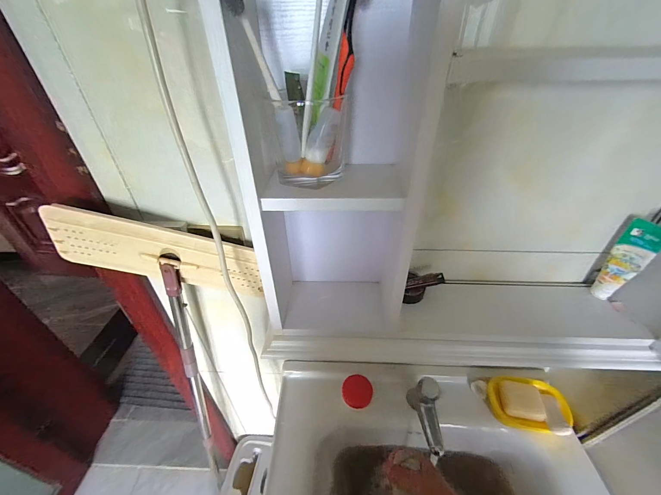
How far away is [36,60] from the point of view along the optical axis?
0.317 m

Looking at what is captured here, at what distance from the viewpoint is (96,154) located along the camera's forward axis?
0.384 m

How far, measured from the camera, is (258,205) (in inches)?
11.53

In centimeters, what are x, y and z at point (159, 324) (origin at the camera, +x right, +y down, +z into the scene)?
(-36.2, 16.3, 59.6)

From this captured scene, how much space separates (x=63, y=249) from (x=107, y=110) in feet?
0.731

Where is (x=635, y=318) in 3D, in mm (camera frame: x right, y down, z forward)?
(450, 105, 416)

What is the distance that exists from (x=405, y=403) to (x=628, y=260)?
470 millimetres

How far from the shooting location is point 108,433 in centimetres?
132.0

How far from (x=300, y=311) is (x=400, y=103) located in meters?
0.327

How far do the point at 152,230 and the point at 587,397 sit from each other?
0.835m

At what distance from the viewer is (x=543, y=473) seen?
21.00 inches

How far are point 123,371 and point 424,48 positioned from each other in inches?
78.21

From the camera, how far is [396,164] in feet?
1.163

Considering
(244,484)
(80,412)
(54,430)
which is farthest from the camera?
(80,412)

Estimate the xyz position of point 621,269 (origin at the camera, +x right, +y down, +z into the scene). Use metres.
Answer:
(0.435, 0.033, 0.422)

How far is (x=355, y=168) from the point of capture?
35.6 centimetres

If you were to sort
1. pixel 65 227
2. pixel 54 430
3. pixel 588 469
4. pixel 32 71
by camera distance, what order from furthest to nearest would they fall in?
pixel 54 430
pixel 588 469
pixel 65 227
pixel 32 71

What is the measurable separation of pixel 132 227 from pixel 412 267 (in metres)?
0.443

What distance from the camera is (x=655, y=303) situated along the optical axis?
1.292 feet

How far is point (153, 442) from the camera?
4.211 ft

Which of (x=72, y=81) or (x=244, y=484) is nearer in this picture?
(x=72, y=81)

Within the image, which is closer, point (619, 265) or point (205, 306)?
point (619, 265)

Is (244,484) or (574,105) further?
(244,484)
